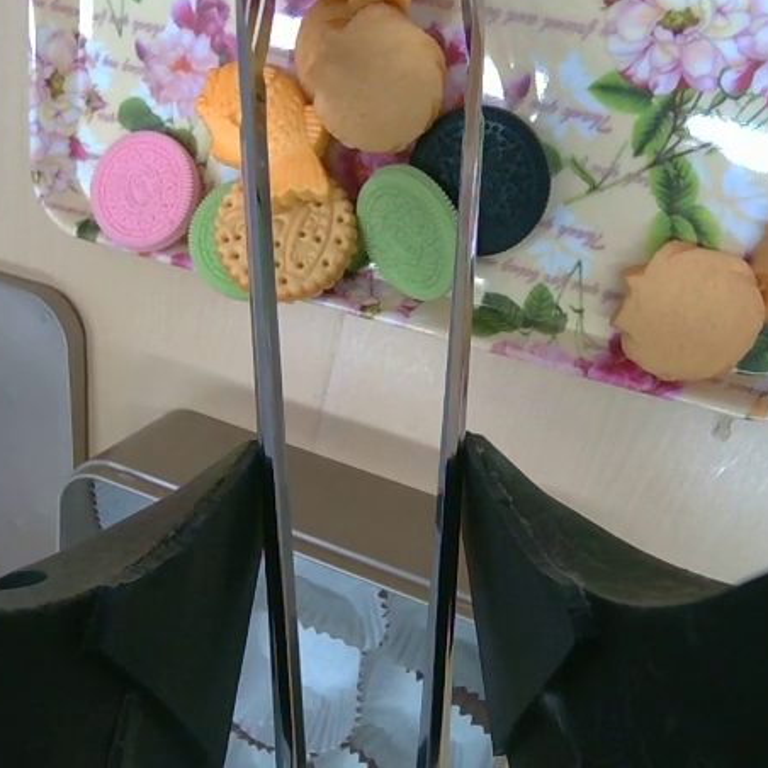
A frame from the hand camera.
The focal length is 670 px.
Prompt: From the middle of the image, which direction, left or right, should a sideways sweep go so that it meets the floral tray located at x=702, y=92 on its way to the border?
Response: right

Prompt: Someone sees this photo reflected in a mirror. Which half, left or right, should they look at to find the part of the floral tray located at x=702, y=92?
Response: left

